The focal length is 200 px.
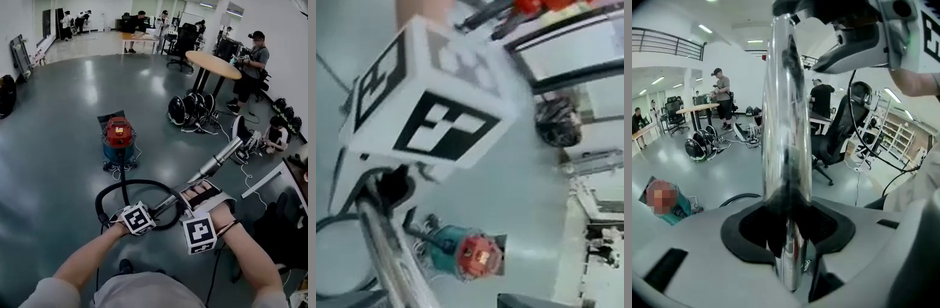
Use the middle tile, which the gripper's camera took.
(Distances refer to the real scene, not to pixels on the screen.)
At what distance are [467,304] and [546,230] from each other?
6.466 ft

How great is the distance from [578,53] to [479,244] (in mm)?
2427

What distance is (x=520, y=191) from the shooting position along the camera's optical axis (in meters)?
2.365

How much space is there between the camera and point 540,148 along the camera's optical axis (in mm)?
2998

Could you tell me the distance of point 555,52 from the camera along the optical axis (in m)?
2.323

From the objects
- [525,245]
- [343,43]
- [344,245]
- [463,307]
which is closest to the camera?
[344,245]

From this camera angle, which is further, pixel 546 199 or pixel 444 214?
pixel 546 199

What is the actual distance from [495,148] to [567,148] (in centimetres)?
223.2

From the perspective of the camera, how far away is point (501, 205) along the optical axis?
2015mm

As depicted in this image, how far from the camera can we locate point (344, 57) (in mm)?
1020

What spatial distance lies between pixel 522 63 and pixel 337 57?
221.6cm

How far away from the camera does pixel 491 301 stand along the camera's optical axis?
1712mm

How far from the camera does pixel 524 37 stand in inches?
88.45

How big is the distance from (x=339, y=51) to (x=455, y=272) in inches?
57.70

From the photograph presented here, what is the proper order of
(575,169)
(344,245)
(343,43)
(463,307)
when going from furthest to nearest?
(575,169) > (463,307) > (343,43) > (344,245)

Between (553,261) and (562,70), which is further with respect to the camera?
(553,261)

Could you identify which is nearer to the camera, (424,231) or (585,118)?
(424,231)

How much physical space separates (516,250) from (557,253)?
1783 millimetres

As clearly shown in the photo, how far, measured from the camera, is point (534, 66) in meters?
2.617

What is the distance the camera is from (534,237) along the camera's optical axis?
261.8 cm

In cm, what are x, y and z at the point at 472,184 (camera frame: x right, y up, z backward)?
(2.5, -25.5, -170.0)

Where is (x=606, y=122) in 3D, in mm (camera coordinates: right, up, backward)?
(2186, 579, -3056)

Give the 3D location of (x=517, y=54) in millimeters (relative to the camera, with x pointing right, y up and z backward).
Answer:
(602, 1237, -2475)
